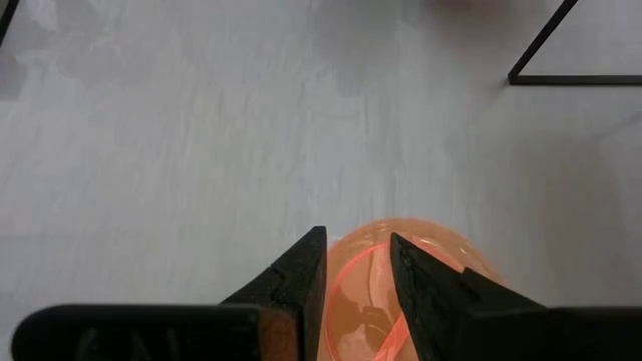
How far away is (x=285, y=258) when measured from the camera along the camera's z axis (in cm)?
8.2

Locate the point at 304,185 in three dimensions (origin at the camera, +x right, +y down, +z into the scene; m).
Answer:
(-0.016, 0.003, 0.284)

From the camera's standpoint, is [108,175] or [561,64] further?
[561,64]

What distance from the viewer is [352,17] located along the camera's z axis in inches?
13.75

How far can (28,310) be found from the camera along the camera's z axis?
0.245 m

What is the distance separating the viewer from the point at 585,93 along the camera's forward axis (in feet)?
1.058

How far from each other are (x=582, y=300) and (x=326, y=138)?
0.246m

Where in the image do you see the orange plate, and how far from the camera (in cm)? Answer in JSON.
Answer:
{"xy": [373, 291], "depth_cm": 25.5}

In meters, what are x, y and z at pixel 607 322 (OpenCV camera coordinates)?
(0.031, 0.016, 0.036)

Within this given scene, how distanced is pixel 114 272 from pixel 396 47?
0.329 metres

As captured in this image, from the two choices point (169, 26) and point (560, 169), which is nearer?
point (560, 169)

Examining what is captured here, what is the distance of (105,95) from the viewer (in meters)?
0.310

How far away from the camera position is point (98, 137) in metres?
0.295

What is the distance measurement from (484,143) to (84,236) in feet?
1.163

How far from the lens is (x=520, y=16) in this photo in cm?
35.5

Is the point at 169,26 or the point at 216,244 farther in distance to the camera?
the point at 169,26

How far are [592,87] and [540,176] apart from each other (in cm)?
12.2

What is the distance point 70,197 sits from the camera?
27.6 cm
